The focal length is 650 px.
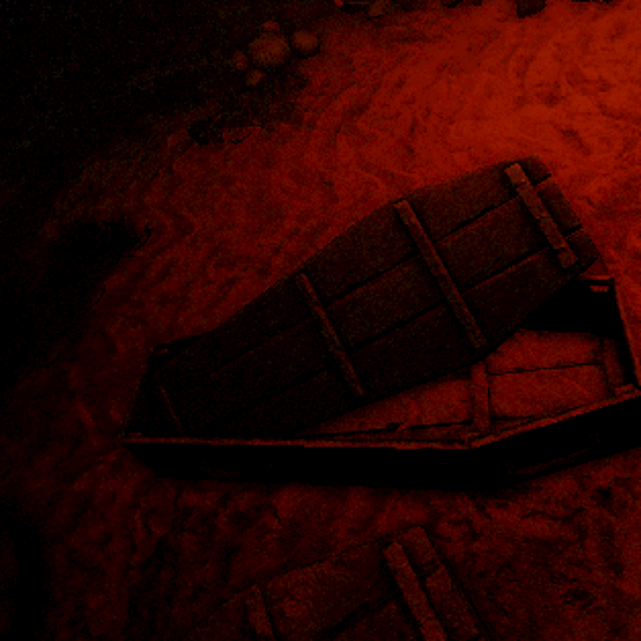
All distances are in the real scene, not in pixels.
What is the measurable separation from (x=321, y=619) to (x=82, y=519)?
1472 millimetres

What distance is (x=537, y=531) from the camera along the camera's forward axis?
2.32 m

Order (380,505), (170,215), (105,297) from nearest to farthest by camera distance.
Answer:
(380,505) → (105,297) → (170,215)

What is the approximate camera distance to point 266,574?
8.63 feet

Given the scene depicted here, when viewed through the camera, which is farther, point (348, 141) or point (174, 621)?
point (348, 141)

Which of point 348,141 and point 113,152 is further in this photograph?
point 113,152

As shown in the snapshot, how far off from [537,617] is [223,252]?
2468 millimetres

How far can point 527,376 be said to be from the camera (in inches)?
104

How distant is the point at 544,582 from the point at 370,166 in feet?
7.93

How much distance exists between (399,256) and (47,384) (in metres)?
2.18

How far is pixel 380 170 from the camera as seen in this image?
3.77 metres

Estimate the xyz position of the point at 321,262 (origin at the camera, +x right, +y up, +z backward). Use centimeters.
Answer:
(1, 26, -271)

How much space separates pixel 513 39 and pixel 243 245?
2.24 m

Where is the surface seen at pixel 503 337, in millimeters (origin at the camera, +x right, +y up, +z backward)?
(695, -50, -2488)

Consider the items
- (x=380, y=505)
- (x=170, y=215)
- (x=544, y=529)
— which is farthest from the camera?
(x=170, y=215)

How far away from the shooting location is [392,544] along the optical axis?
6.80ft

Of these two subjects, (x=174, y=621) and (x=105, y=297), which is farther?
(x=105, y=297)

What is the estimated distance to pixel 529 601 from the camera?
2.24 m

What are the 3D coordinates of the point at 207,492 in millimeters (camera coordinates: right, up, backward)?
(-468, -693, -2910)

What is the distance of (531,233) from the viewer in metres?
2.41

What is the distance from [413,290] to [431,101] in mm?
1915

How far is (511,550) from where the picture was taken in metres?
2.34

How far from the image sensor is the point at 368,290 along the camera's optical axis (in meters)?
2.66
